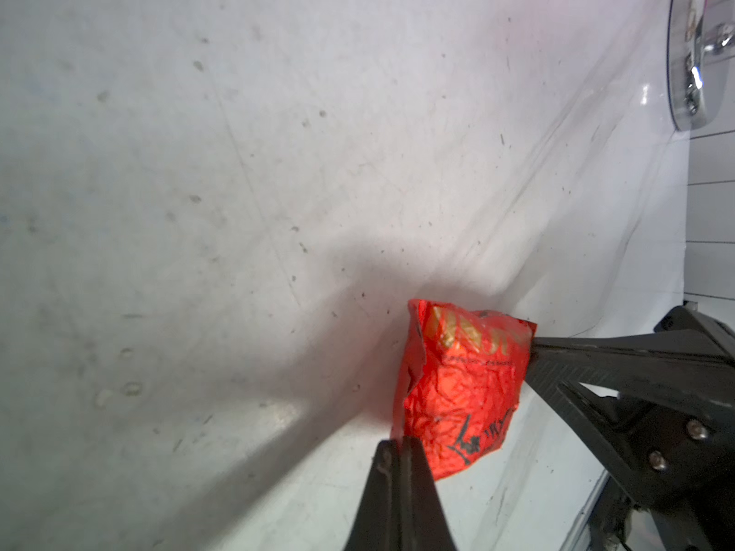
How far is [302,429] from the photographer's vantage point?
9.8 cm

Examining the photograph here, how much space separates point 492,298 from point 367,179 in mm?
85

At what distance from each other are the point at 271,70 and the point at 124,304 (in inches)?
2.45

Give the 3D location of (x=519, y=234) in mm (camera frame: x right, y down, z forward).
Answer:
(78, -19, 153)

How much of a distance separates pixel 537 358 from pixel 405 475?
0.082 m

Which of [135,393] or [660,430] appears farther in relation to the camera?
[660,430]

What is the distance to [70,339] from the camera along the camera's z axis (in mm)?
67

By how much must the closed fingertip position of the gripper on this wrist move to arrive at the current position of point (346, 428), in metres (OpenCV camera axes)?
(-0.015, -0.001, 0.013)

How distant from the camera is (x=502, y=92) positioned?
0.437ft

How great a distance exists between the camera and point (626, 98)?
0.220 m

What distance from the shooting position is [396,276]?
0.110 m

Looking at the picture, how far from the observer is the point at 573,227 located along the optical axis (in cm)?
18.9

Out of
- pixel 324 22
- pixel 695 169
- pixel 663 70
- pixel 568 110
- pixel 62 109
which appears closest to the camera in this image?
pixel 62 109

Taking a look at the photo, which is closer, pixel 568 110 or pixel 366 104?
pixel 366 104

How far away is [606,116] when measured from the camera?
7.96 inches

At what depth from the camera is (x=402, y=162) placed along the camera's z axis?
0.348 feet

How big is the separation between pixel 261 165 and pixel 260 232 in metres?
0.016

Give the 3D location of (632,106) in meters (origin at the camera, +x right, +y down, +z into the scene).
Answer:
(0.211, -0.126, 0.230)

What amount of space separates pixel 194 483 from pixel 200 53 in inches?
3.85

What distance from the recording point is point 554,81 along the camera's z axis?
15.8cm

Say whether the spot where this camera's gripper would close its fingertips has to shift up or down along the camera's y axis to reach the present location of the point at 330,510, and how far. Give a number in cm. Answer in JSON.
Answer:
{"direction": "down", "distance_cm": 2.5}

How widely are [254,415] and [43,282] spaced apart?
5.3cm

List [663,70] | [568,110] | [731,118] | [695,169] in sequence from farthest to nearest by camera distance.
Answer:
[695,169], [731,118], [663,70], [568,110]

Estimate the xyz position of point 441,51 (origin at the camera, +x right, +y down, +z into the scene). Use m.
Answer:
(0.027, -0.076, 0.111)

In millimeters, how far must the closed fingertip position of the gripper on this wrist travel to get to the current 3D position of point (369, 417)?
19

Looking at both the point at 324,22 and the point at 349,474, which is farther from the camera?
the point at 349,474

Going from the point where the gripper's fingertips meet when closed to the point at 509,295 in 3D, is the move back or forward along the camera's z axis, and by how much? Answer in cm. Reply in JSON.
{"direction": "forward", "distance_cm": 5.8}
